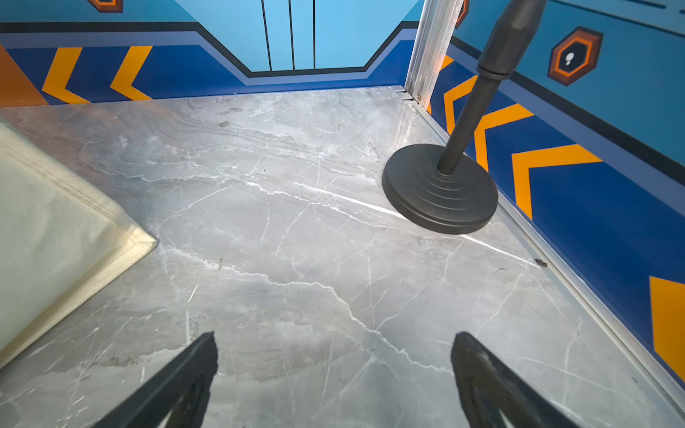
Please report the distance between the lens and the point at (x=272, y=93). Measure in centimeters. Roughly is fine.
Looks like 37 cm.
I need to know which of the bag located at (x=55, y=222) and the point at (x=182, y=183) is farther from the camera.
The point at (x=182, y=183) is the more distant one.
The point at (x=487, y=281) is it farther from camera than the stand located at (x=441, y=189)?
No
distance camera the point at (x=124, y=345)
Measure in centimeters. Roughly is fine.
That's 15 cm.
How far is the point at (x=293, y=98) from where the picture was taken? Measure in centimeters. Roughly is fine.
37 cm, roughly.
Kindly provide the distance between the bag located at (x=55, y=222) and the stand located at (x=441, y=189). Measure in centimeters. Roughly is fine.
They're about 28 cm apart.
